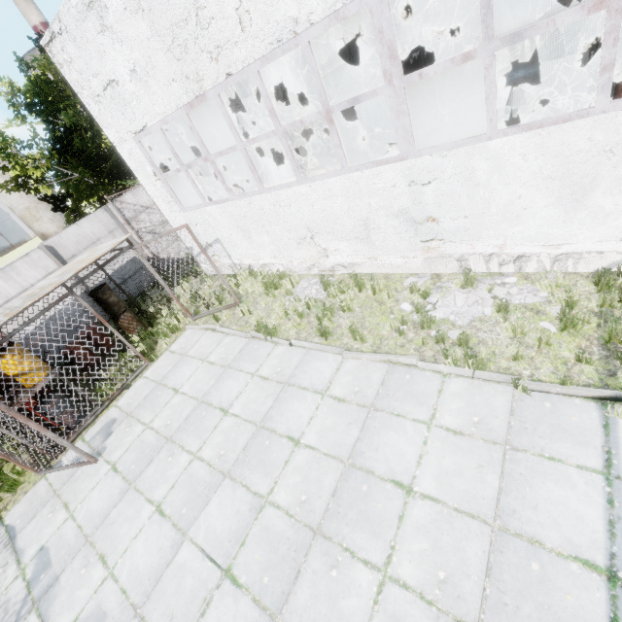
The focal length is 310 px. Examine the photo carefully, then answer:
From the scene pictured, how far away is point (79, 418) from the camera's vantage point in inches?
333

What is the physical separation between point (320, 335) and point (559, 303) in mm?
4548

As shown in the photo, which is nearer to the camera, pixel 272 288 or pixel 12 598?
pixel 12 598

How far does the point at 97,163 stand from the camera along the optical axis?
14.0 metres

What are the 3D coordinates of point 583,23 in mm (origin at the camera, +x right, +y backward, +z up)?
(6287, -7172, 6623)

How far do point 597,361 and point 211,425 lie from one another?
22.4ft

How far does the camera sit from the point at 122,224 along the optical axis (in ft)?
44.8

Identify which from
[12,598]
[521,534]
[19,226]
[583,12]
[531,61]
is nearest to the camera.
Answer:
[521,534]

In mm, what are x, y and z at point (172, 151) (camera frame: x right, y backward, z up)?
(-4001, -8984, 4619)

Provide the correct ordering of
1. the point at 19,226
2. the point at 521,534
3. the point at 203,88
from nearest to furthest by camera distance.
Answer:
1. the point at 521,534
2. the point at 203,88
3. the point at 19,226

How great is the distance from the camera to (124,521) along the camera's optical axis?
18.5 ft

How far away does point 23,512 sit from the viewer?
6.82 m

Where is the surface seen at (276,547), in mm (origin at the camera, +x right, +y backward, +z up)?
(-483, -4355, -3314)

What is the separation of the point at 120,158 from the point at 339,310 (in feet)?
41.6

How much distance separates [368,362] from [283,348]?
2278 millimetres

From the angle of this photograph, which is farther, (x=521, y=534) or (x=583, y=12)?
(x=583, y=12)

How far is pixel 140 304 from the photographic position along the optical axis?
12211 millimetres

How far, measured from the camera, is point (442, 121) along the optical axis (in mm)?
9578

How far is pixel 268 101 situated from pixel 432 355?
6131mm

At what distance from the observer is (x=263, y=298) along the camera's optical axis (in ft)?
30.2

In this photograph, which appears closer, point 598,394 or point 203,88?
point 598,394

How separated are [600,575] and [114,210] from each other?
16782 mm

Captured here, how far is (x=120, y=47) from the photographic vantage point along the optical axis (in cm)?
734
